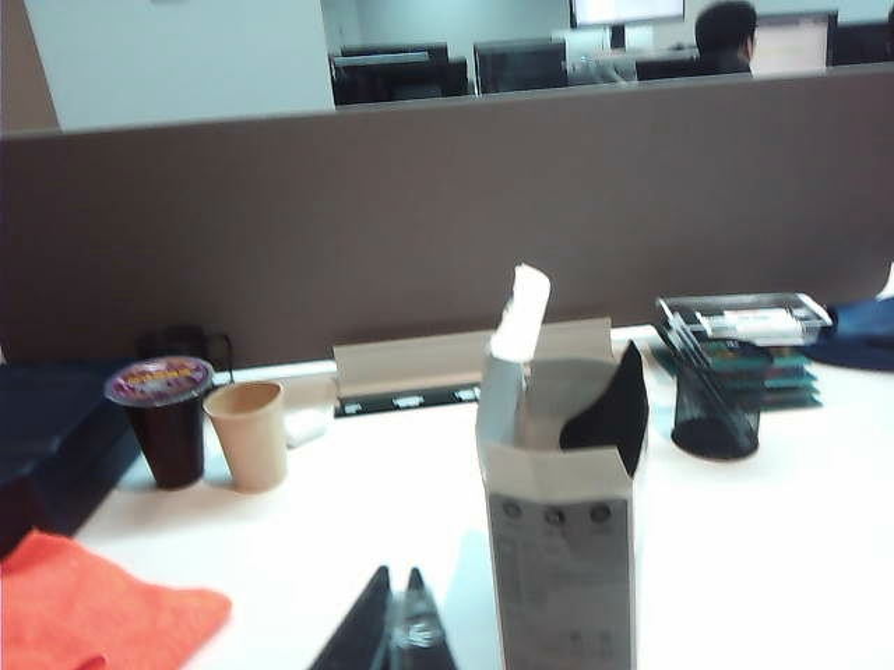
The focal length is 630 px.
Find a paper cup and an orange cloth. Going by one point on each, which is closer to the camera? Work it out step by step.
Paper cup: pixel (243, 412), depth ~ 64.5 cm
Orange cloth: pixel (76, 613), depth ~ 48.1 cm
Comparison: 48.1 < 64.5
Closer to the camera: orange cloth
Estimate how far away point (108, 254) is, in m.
0.777
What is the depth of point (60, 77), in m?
1.470
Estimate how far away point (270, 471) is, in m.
0.627
